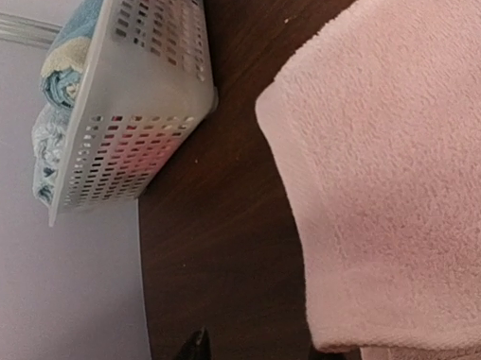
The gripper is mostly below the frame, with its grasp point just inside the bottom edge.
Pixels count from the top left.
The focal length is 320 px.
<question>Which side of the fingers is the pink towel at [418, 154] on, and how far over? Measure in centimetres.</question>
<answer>right 5.6 centimetres</answer>
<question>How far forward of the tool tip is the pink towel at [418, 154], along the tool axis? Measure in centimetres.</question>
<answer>3.6 centimetres</answer>
